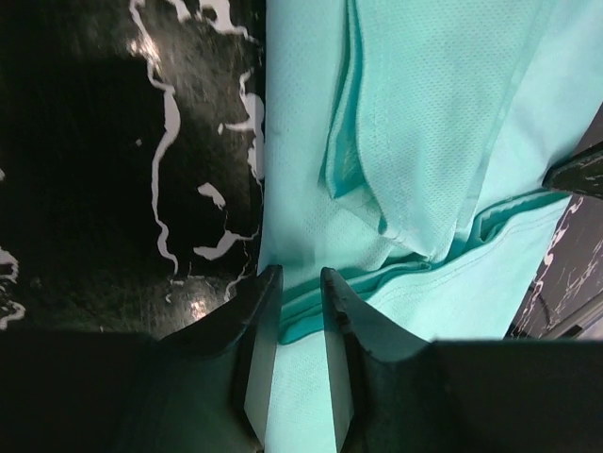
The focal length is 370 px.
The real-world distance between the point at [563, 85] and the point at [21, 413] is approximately 247 mm.
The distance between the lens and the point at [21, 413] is 30 mm.
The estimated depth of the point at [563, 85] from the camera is 193 mm.
